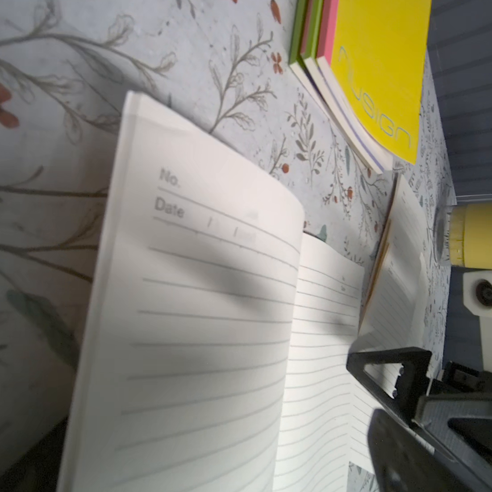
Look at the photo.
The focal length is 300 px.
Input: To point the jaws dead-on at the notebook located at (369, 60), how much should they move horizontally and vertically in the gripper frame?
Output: Right: 10.3 centimetres, up: 10.7 centimetres
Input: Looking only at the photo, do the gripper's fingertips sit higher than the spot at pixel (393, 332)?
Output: No
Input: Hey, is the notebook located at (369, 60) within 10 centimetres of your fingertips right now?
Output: No
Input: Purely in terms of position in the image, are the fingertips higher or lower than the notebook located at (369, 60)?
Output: Lower
